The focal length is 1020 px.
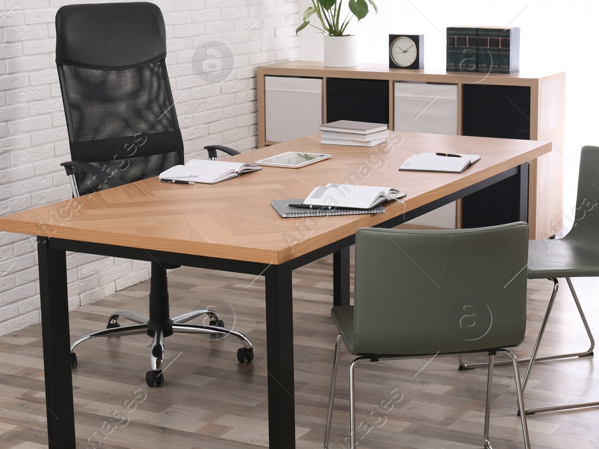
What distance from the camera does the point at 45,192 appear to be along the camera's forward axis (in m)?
4.39

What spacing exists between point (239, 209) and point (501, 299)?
844 millimetres

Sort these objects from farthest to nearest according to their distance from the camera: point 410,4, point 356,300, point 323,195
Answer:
point 410,4 → point 323,195 → point 356,300

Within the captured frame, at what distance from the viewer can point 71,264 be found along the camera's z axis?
4574 millimetres

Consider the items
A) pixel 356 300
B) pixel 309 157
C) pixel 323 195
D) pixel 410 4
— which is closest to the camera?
pixel 356 300

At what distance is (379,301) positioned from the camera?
2.52 metres

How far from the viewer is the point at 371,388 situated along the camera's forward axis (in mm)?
3580

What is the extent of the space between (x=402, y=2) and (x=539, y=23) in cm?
83

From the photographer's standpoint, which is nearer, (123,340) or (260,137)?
(123,340)

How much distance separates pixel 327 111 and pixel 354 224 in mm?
2860

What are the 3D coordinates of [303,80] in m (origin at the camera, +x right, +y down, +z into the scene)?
(0.02, -0.79, 5.61)

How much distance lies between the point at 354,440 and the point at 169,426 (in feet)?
2.54

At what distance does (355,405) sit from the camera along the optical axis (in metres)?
3.37

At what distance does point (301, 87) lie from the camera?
5.63 m

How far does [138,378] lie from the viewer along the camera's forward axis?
3735mm

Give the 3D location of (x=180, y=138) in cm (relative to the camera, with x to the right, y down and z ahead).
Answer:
(-49, -35, 419)

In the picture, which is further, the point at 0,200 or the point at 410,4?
the point at 410,4

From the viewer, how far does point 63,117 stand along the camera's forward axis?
14.6 feet

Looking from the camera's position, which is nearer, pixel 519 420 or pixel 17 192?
pixel 519 420

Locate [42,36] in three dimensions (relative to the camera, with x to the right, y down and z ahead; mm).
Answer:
(-1065, -781, 4267)

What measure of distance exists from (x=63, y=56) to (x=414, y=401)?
5.84 feet

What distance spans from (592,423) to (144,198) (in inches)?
62.1

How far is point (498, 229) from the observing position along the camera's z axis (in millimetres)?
2497
